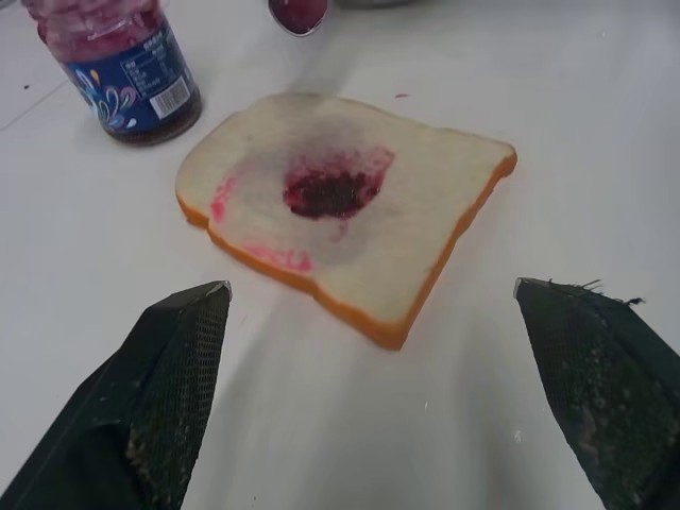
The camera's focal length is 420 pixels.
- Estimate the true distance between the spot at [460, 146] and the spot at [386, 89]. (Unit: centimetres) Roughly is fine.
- 7 cm
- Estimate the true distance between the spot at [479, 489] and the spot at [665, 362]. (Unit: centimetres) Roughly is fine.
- 8 cm
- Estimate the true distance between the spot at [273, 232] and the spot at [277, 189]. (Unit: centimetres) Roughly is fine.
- 2 cm
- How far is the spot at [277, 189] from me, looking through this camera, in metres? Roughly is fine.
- 0.18 m
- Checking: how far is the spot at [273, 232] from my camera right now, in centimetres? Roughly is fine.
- 17 cm
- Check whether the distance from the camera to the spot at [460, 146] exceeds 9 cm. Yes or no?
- yes
